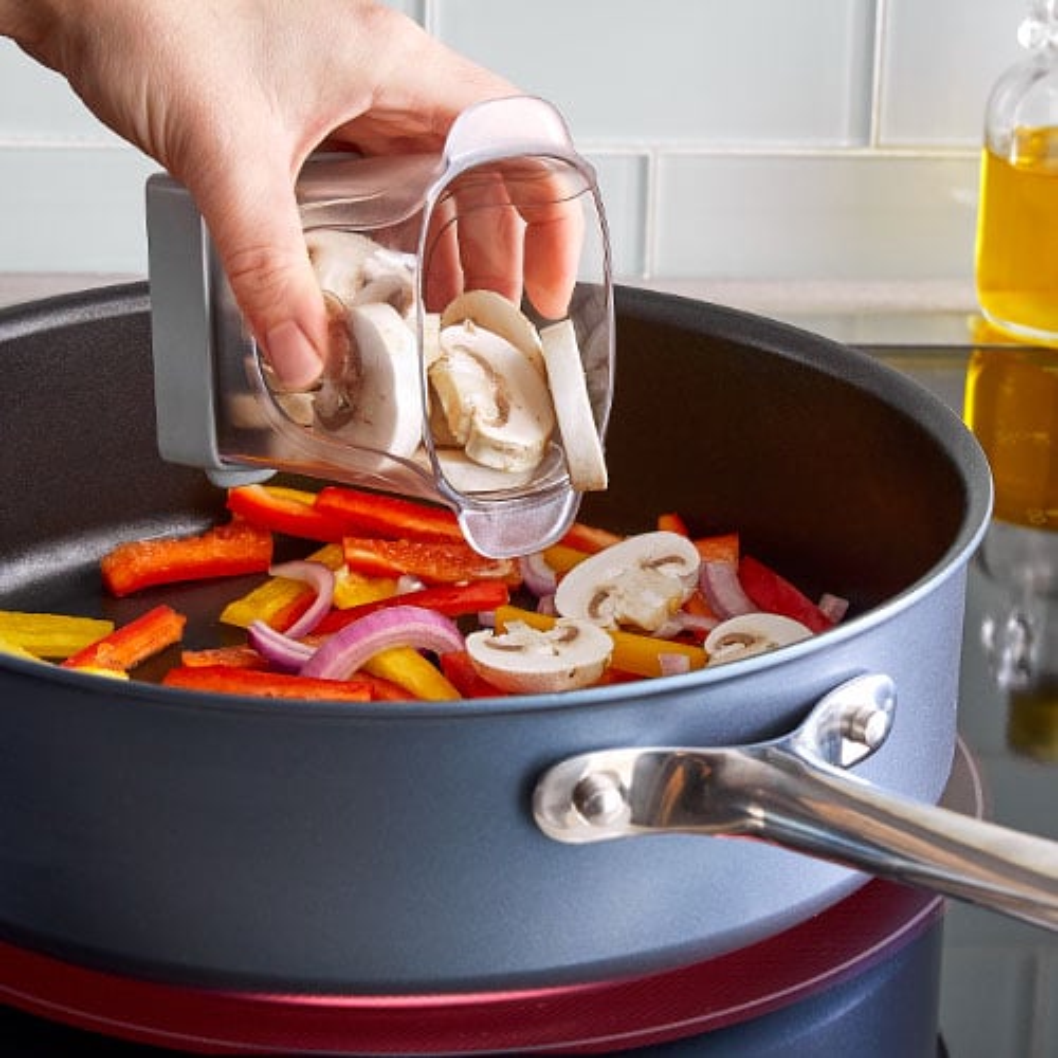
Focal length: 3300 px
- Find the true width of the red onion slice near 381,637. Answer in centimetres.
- ~1.1 cm.
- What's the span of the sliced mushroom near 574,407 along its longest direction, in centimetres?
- ~4.3 cm.
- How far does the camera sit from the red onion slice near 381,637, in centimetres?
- ~93.2 cm.
